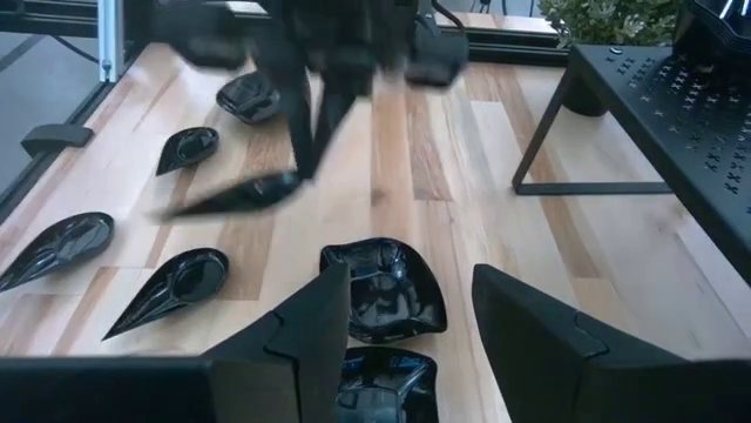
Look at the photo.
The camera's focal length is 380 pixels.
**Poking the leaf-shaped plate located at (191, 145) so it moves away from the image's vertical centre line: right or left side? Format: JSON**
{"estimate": "right"}

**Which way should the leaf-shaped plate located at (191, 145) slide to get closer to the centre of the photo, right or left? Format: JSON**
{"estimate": "right"}

